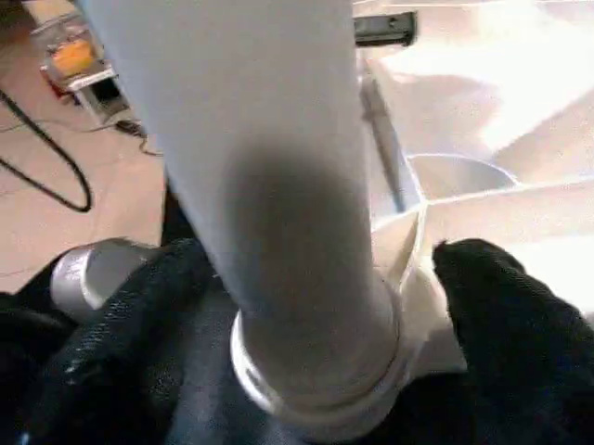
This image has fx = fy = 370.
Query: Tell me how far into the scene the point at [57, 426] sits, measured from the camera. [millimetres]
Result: 51
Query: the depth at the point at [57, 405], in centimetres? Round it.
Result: 5
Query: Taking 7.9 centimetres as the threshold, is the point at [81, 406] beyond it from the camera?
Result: Nope
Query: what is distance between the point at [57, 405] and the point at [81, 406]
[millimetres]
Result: 3
